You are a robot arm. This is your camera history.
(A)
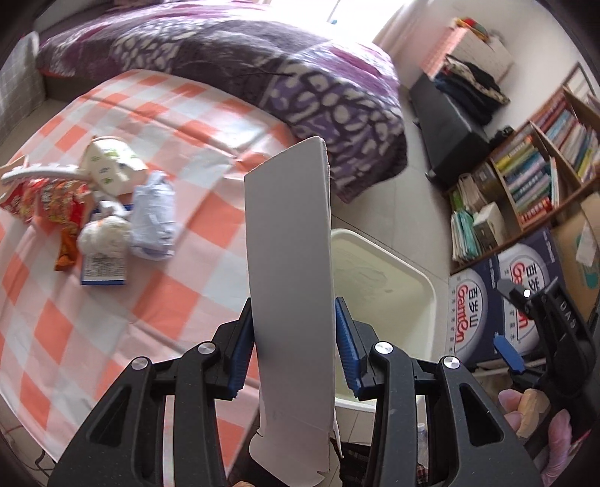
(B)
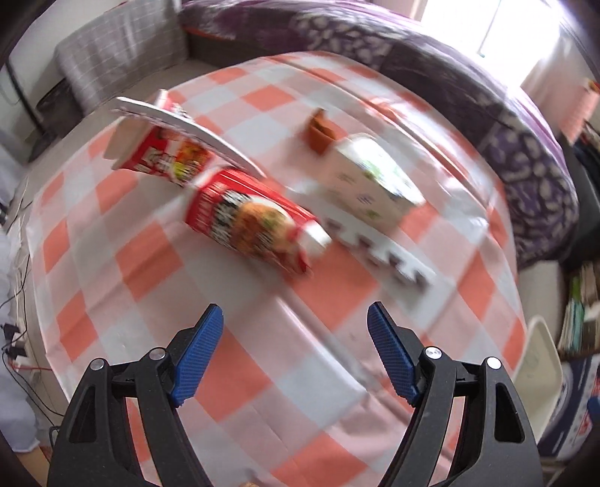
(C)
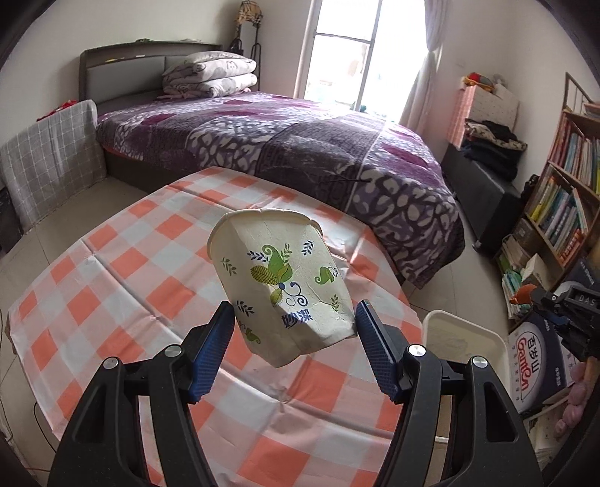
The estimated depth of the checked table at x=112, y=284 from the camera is 26.8cm.
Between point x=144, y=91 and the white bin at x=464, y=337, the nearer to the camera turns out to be the white bin at x=464, y=337.
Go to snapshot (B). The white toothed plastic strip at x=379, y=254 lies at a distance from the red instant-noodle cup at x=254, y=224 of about 9.9cm.
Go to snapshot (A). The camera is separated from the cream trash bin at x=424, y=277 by 33.3cm.
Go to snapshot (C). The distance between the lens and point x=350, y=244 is 42.1cm.
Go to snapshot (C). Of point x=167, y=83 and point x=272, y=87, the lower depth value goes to point x=167, y=83.
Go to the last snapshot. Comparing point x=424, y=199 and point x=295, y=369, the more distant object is point x=424, y=199.
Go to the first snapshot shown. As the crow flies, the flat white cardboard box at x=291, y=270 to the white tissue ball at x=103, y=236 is 21.5cm.
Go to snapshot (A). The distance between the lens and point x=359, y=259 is 34.6cm.
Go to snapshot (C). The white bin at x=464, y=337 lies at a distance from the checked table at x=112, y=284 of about 60.8cm.
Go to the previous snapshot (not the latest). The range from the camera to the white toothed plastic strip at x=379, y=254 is 17.1cm.
